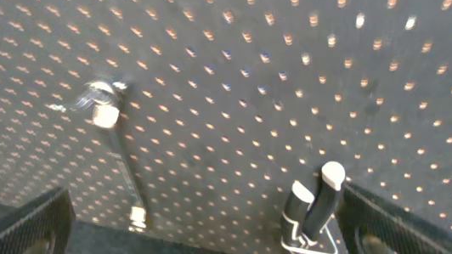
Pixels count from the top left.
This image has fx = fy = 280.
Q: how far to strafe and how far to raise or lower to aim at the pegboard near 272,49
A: 0.04 metres right / 0.02 metres up
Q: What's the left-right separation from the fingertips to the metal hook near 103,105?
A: 0.08 metres left
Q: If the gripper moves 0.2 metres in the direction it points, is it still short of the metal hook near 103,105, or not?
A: no
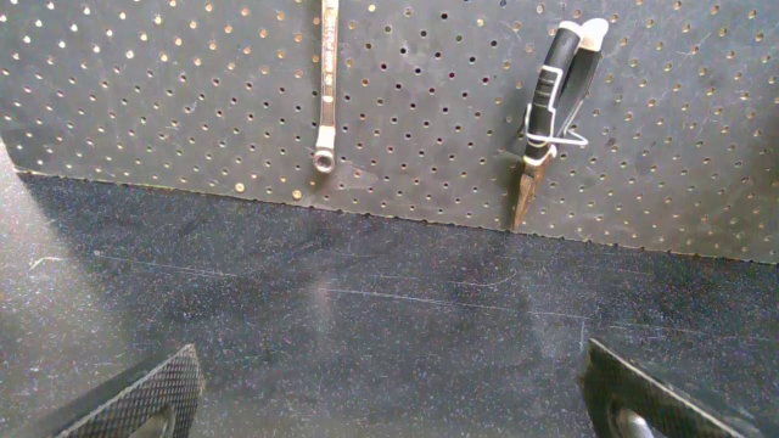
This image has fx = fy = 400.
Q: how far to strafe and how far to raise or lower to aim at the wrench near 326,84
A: 0.06 metres left / 0.03 metres up
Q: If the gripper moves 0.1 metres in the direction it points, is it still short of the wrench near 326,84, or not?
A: yes
